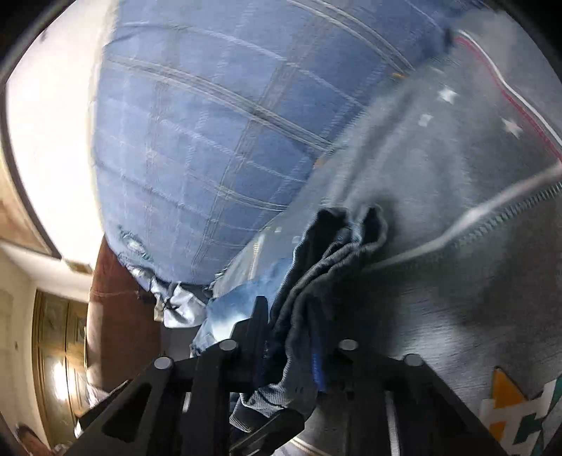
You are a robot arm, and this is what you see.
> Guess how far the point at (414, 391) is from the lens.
2.0 inches
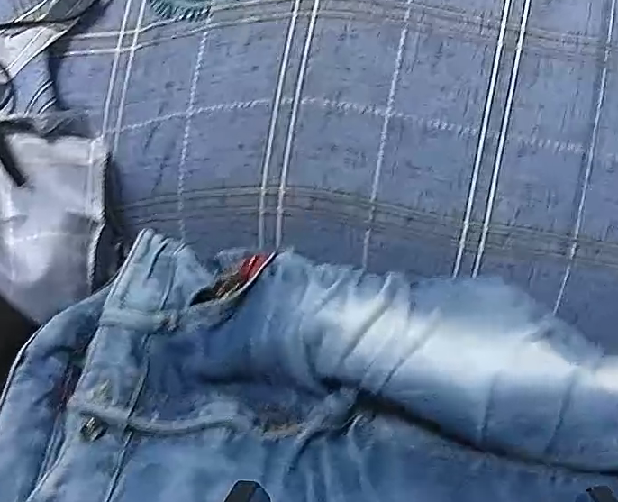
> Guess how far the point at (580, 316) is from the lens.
15.7 inches
